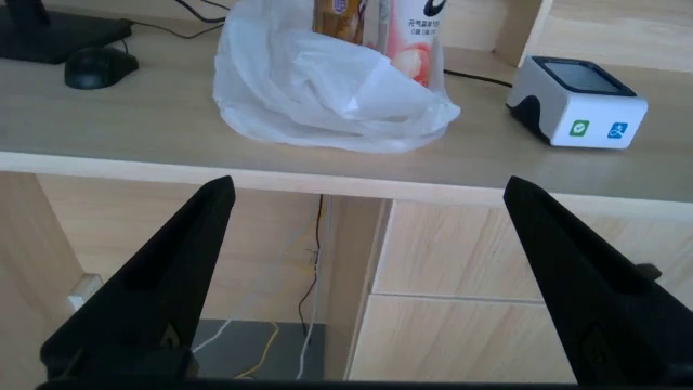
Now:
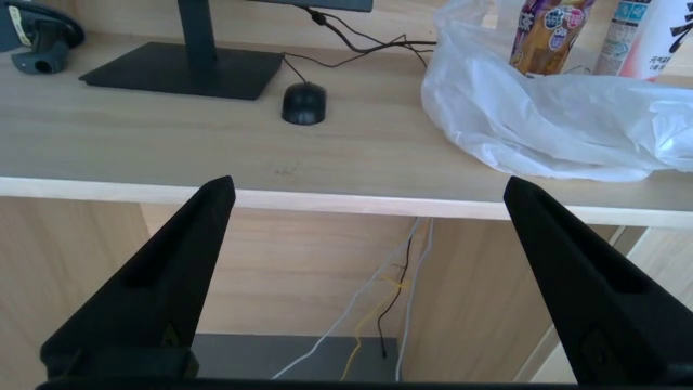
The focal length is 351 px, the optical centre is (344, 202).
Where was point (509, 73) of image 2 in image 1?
[262, 34]
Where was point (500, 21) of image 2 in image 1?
out of view
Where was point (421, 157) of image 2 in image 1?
[177, 122]
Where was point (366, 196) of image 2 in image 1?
[73, 155]
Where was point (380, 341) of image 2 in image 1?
[302, 327]
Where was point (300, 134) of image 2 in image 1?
[69, 97]
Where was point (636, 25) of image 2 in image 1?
out of view
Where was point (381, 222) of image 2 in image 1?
[284, 204]
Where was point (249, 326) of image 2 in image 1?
hidden
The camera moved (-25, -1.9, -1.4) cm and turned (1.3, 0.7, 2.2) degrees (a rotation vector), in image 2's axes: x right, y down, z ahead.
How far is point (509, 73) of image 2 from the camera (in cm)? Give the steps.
Match in image 1: (262, 34)
Lens distortion: small
Without the rotation = (262, 34) rotated by (-1.3, -0.7, -2.2) degrees = (252, 47)
Shift in x = 252 - 509 = -257 px
Pixels from centre = 252 - 344 = -92 px
Depth = (focal length × move right - pixels from centre × move ahead) / shift = (351 × (-25) - (-92) × (-1.4)) / (-257) = (-8775 - 128.8) / (-257) = -8903.8 / (-257) = 34.6 cm
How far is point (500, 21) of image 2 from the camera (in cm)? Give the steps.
Match in image 1: out of view, so can't triangulate
Depth ≈ 46.0 cm
